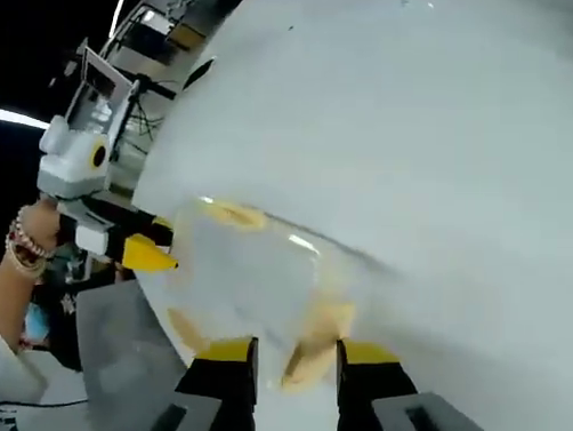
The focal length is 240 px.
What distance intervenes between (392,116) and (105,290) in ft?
2.07

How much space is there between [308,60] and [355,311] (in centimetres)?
31.5

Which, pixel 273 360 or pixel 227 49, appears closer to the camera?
pixel 273 360

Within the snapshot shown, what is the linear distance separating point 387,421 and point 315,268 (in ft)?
0.52

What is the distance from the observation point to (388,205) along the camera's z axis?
6.94 inches

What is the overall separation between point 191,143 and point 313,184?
32.6cm

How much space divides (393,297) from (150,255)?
19.3 centimetres

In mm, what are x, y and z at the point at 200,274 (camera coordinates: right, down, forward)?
(-117, 79, 307)

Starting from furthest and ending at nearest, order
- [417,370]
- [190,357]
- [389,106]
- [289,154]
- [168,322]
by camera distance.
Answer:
[168,322] > [190,357] > [289,154] > [389,106] > [417,370]

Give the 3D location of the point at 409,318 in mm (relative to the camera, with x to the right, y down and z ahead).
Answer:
(87, 71, 144)

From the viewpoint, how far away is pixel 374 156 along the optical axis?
7.64 inches

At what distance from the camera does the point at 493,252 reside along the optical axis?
11.7cm

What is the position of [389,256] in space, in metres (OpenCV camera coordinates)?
(0.076, 0.030, 0.166)

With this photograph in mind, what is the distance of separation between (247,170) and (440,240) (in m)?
0.23

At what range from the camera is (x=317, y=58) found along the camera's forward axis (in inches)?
10.87

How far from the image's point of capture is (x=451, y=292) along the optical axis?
13.0 centimetres

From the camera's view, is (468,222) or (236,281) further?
(236,281)

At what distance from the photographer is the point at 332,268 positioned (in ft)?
0.63

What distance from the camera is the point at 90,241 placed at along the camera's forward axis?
15.4cm

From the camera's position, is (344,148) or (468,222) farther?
(344,148)

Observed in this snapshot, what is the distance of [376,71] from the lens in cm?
21.3

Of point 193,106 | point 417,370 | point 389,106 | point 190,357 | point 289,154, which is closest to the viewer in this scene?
point 417,370

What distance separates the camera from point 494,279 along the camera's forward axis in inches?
4.41
